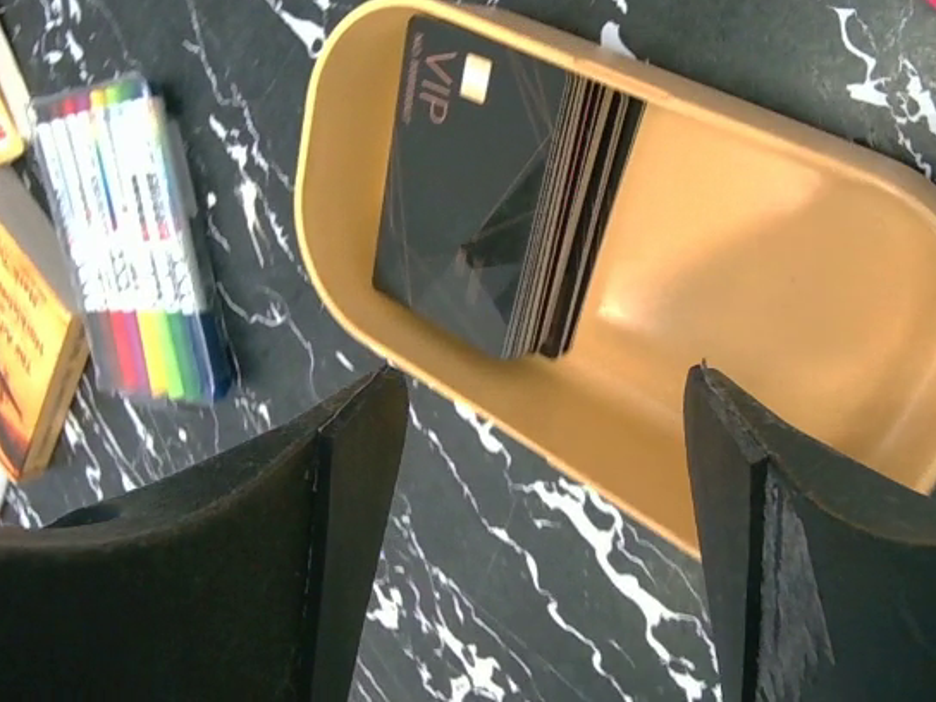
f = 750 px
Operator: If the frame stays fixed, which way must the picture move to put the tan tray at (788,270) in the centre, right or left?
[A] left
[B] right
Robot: [A]
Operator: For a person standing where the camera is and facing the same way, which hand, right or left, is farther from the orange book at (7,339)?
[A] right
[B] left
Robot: [A]
